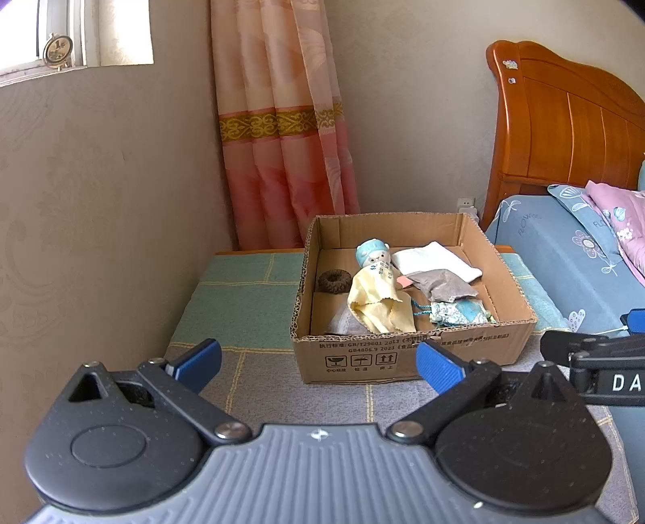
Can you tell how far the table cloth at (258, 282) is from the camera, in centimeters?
The table cloth at (258, 282) sits about 45.5 cm away.
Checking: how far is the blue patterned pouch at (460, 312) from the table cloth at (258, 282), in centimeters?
About 29.2 cm.
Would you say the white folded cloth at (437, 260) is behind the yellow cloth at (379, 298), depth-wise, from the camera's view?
Yes
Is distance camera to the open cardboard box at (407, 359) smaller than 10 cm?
No
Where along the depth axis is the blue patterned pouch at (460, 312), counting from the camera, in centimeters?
Close to 32.1 cm.
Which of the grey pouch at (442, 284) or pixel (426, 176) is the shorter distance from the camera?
The grey pouch at (442, 284) is closer.
